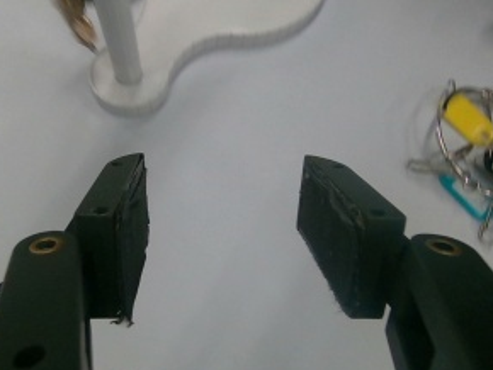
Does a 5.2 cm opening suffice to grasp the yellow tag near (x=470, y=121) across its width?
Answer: yes
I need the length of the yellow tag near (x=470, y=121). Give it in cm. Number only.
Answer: 4.5
